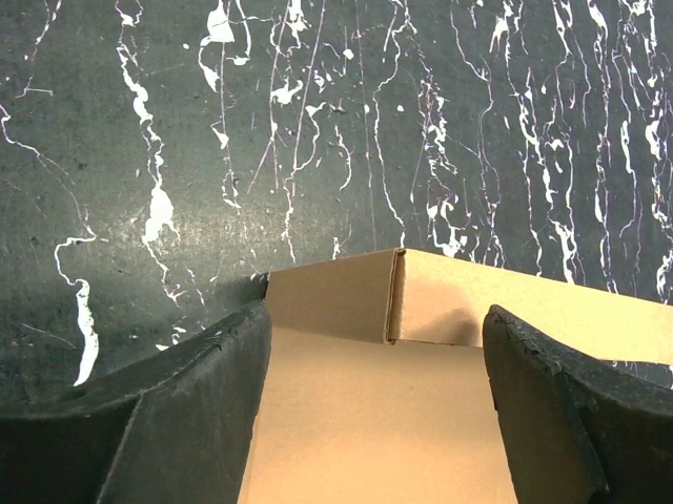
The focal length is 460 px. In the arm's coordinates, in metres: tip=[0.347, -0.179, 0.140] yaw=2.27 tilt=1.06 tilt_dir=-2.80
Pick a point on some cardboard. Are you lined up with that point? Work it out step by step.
Cardboard: pixel (375, 435)
Spot straight below the gripper: (363, 309)
Offset right in the picture: about 0.077 m
Offset up in the picture: about -0.084 m
Picture right, in the arm's axes = (cos(yaw), sin(yaw)) = (cos(2.27), sin(2.27)) = (-0.644, 0.765)
Picture up, in the arm's axes = (-sin(yaw), cos(yaw)) = (-0.765, -0.644)
Move = offset right * picture right + offset up * picture up = 0.077 * (-0.644, 0.765) + (-0.084) * (-0.765, -0.644) = (0.015, 0.113) m
Target = tip + move = (0.347, -0.179) + (0.015, 0.113) = (0.362, -0.066) m
Distance to move = sqrt(0.015^2 + 0.113^2) = 0.114 m
Lined up (within 0.02 m)? 0.114 >= 0.02, so no
